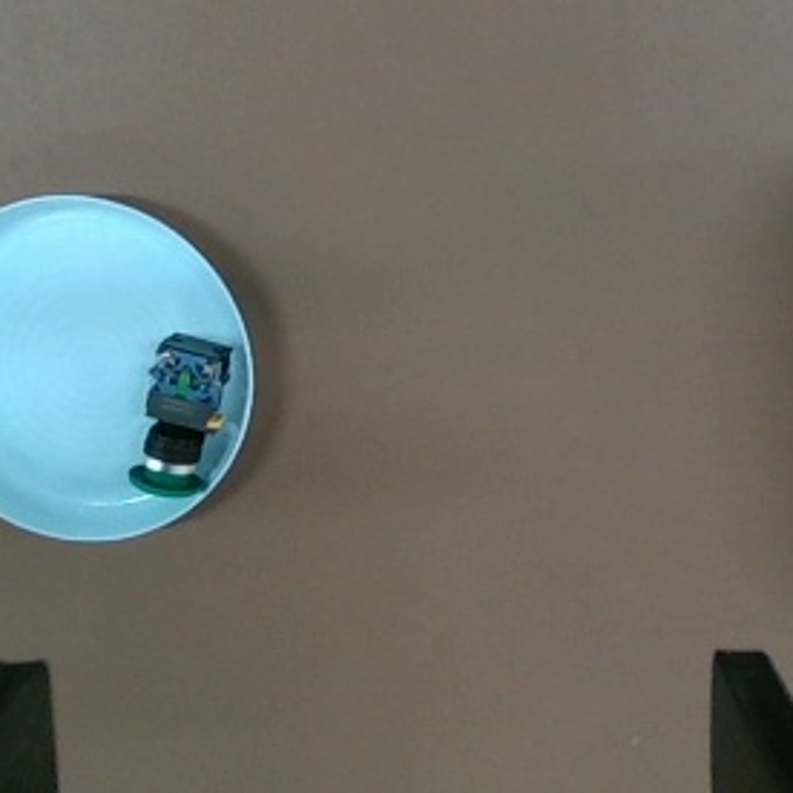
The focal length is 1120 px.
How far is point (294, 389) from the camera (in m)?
0.588
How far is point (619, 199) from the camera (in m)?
0.561
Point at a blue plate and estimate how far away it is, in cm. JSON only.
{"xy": [44, 305], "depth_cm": 58.7}
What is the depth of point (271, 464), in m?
0.595
